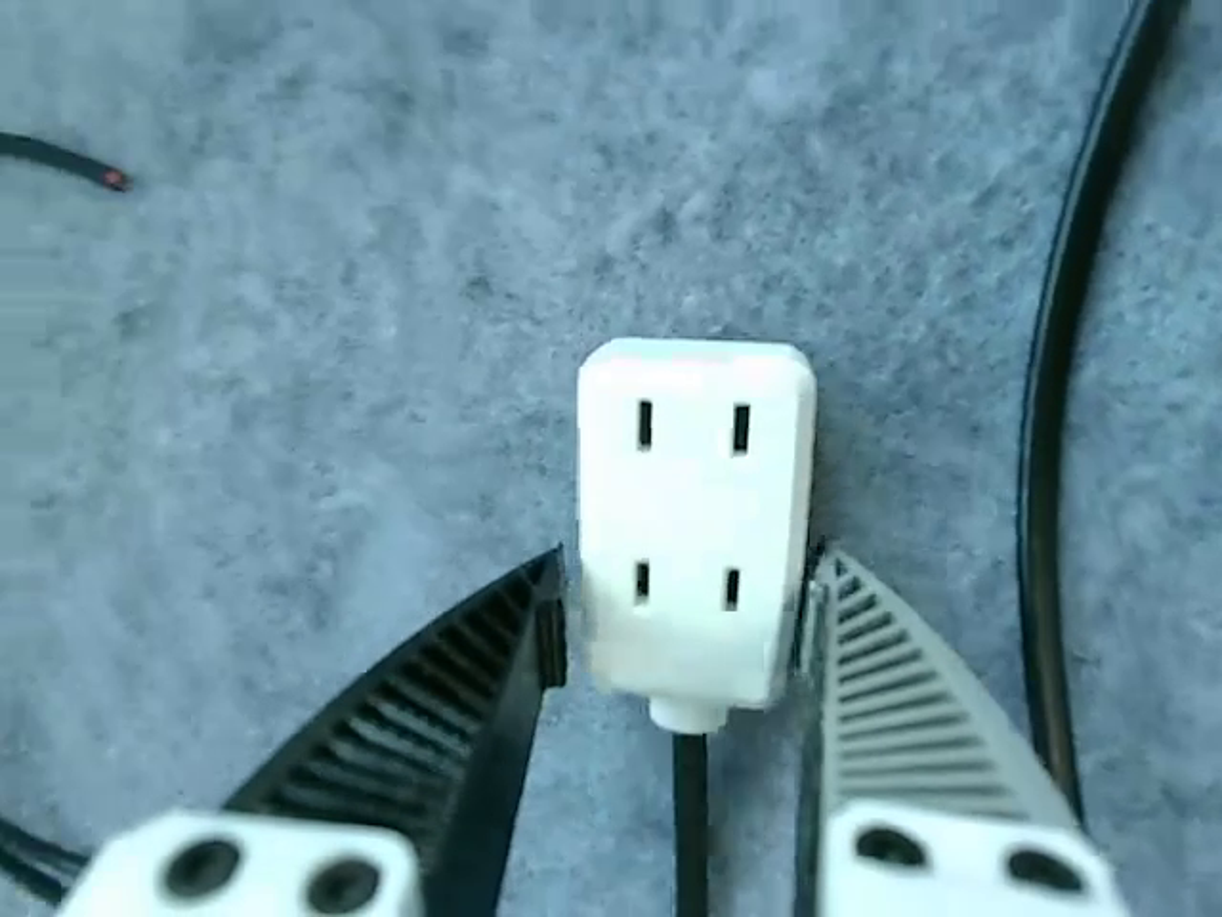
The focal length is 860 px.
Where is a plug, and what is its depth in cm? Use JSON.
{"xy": [694, 428], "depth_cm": 10.9}
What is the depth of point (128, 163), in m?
0.145
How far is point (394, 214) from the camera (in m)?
0.134
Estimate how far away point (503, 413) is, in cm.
13.6
